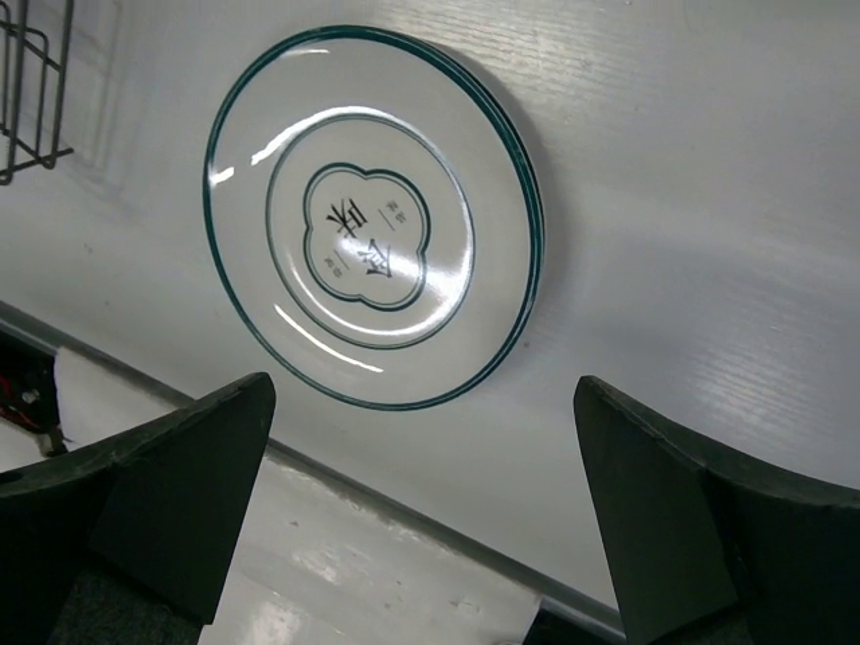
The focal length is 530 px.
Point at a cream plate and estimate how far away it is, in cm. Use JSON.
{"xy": [374, 221], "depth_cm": 25.6}
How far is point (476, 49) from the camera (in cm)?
21.9
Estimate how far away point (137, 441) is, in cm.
9.4
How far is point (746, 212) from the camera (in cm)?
20.1
